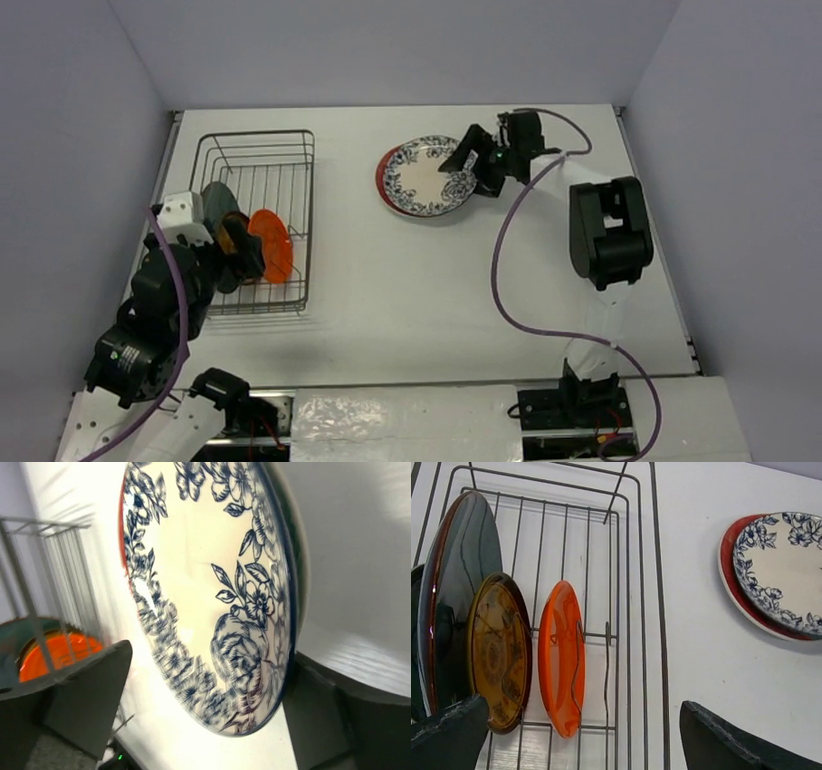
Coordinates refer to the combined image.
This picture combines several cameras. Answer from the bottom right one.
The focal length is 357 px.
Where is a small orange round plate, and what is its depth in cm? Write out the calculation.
Position in the image: (561, 657)
Endpoints: (561, 581), (561, 737)
Size in the image = 737 - 581 = 156 px
Real size ≈ 13.9 cm
Depth = focal length · real size / size in the image = 357 · 13.9 / 156 = 31.8 cm
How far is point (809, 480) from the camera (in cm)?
62.5
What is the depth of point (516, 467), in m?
0.507
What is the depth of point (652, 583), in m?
0.483
